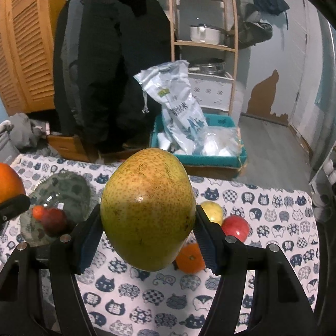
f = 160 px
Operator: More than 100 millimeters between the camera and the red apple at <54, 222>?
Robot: yes
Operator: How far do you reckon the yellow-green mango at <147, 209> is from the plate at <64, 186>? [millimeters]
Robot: 455 millimeters
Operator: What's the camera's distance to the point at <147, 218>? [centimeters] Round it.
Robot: 8 centimeters
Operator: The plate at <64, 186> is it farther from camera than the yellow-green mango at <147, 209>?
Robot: yes
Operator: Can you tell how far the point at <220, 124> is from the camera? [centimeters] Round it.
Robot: 71 centimeters
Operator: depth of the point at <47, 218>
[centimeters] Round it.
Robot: 28 centimeters
